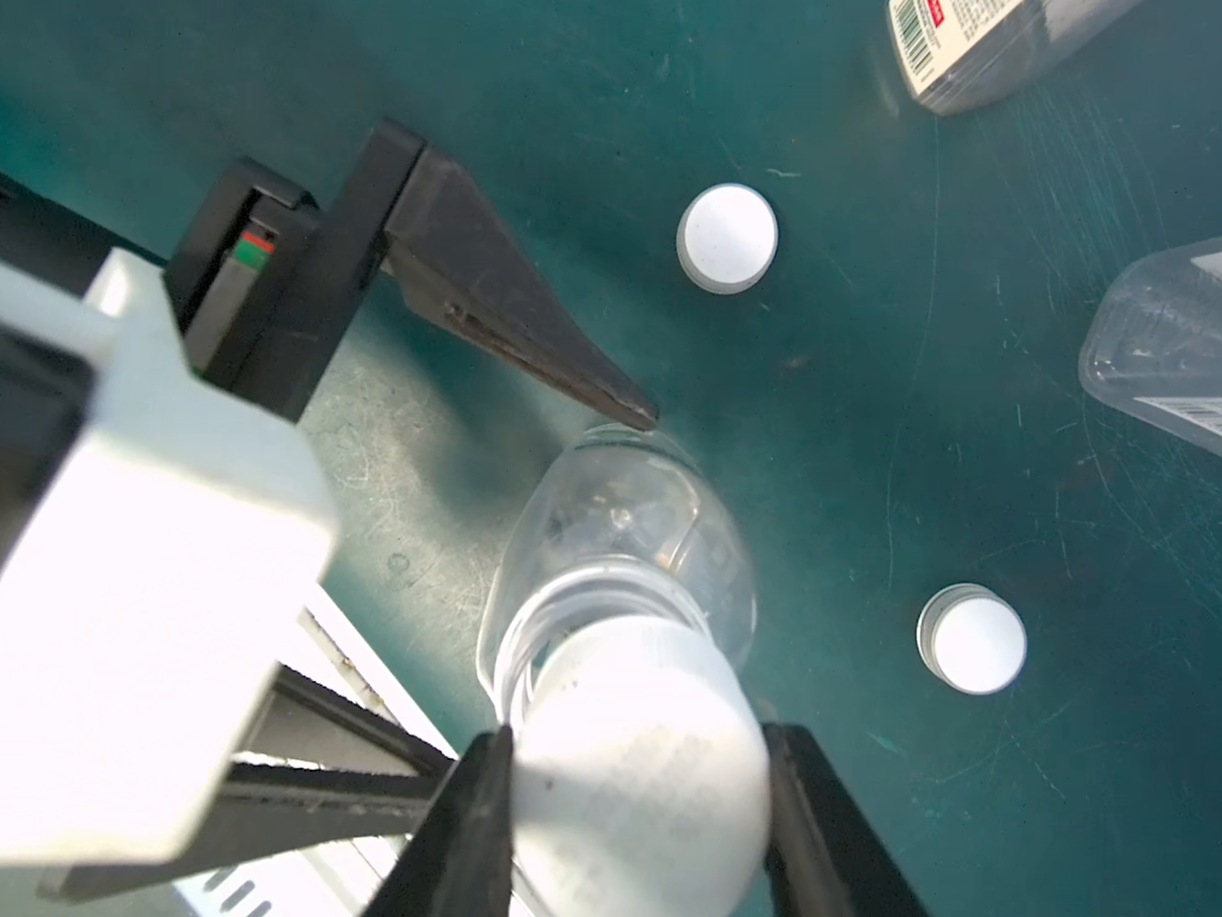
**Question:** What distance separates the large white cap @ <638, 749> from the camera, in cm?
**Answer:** 8.3 cm

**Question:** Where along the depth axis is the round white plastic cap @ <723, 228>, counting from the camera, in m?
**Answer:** 0.253 m

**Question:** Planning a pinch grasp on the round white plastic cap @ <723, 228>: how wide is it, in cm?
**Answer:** 4.0 cm

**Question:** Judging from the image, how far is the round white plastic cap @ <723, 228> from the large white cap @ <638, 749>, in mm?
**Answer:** 210 mm

